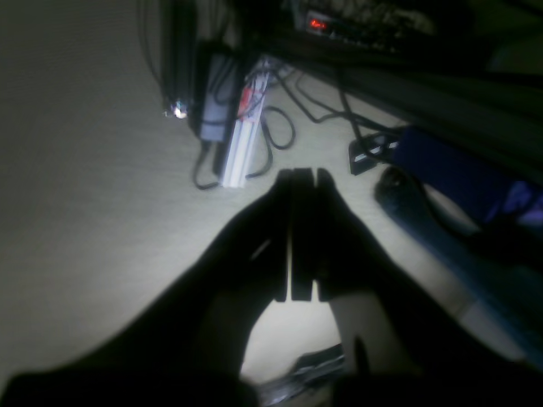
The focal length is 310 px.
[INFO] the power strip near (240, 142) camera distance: 0.784 metres
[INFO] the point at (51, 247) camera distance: 0.796 metres
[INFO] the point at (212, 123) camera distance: 0.744 metres
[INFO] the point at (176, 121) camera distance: 0.750 metres
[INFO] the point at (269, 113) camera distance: 0.817 metres
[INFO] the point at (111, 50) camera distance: 0.642 metres
